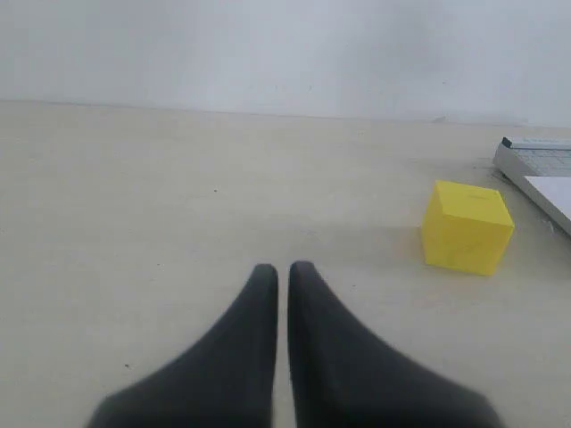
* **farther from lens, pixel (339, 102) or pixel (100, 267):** pixel (339, 102)
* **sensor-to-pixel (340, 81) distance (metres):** 0.683
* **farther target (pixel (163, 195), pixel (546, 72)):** pixel (546, 72)
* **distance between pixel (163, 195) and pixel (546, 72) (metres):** 0.621
